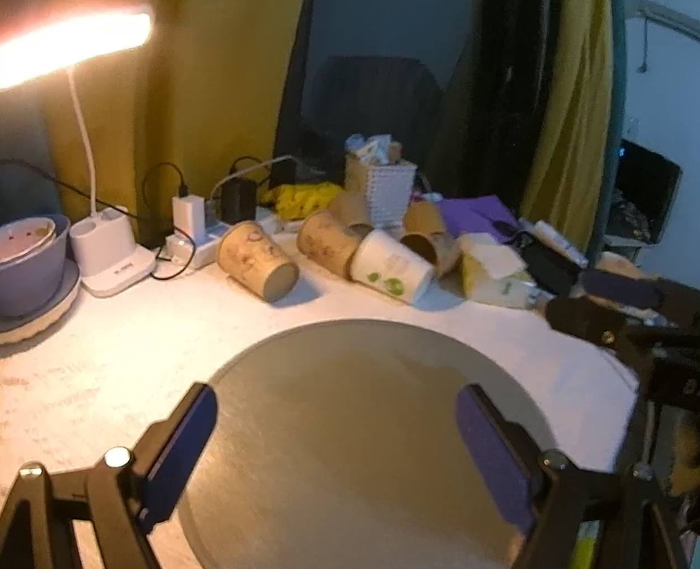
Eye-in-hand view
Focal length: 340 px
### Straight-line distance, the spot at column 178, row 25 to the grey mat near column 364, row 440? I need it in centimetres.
50.6 centimetres

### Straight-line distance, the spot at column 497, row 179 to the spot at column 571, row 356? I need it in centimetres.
90.6 centimetres

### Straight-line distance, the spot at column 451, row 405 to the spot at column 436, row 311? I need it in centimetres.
14.8 centimetres

